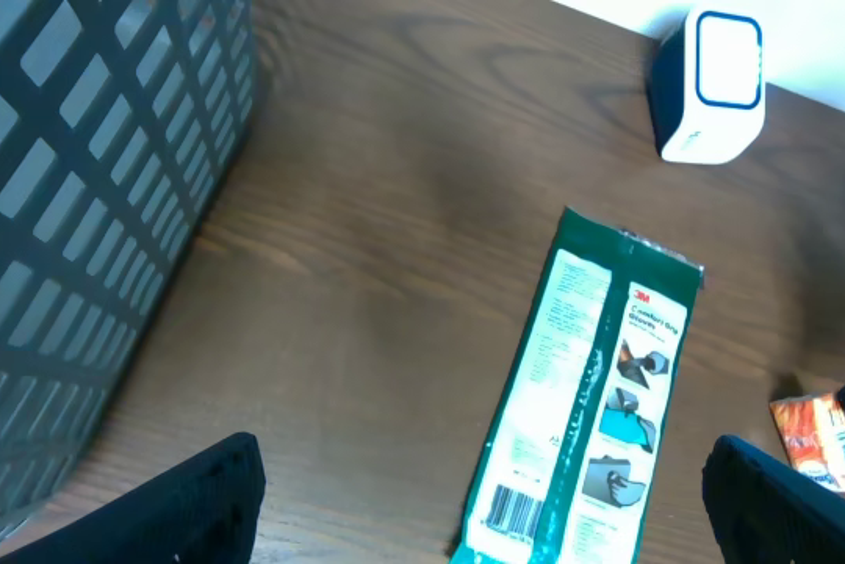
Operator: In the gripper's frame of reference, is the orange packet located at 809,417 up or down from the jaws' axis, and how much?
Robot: Down 8.2 inches.
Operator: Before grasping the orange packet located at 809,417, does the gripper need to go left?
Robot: No.
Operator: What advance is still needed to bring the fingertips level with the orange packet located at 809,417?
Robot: 10.0 inches.
